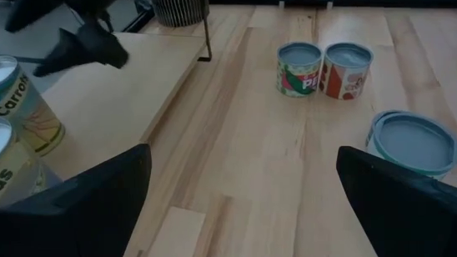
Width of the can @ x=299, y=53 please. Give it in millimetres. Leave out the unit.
58

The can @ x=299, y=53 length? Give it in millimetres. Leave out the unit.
81

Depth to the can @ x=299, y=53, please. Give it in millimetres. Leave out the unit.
396

